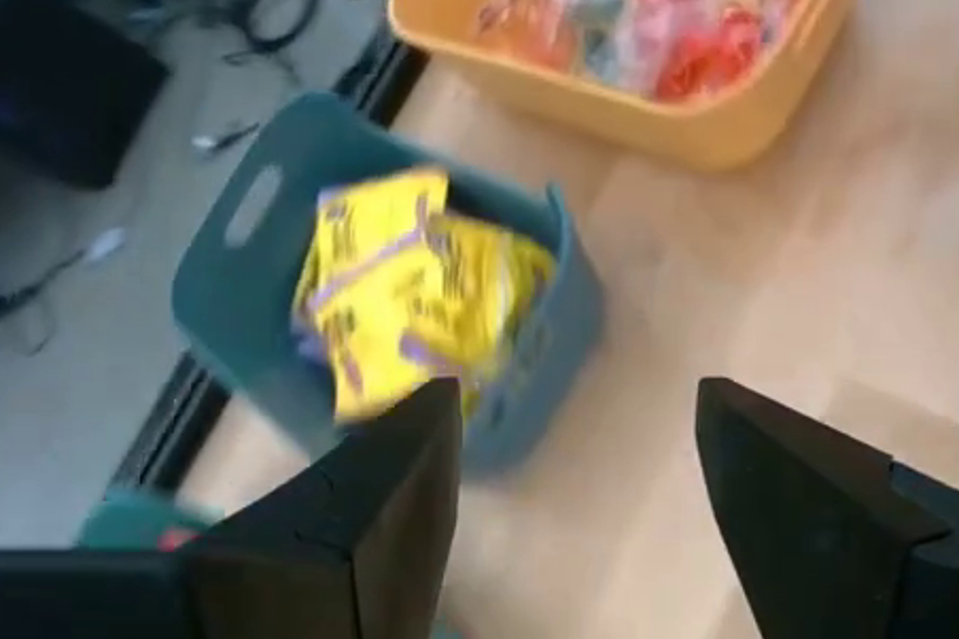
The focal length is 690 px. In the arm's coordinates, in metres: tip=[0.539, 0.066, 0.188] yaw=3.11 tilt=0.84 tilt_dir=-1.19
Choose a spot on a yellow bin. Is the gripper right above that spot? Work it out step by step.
Yellow bin: at (713, 130)
Going straight down, the gripper lands at: (748, 520)
Gap right in the image ≈ 0.011 m, after correcting for the viewing angle (in raw pixels, the point is left of the landing spot)
Gap up in the image ≈ 0.144 m
Image right, in the arm's axes = (cos(yaw), sin(yaw)) = (cos(3.11), sin(3.11)) = (-1.000, 0.032)
Image up, in the arm's axes = (-sin(yaw), cos(yaw)) = (-0.032, -1.000)
Move = gap right * image right + gap up * image up = 0.011 * (-1.000, 0.032) + 0.144 * (-0.032, -1.000) = (-0.016, -0.144) m
Target = tip + move = (0.539, 0.066) + (-0.016, -0.144) = (0.523, -0.078) m
Distance to move = sqrt((-0.016)^2 + (-0.144)^2) = 0.145 m
Lined up (within 0.02 m)? 0.145 >= 0.02, so no
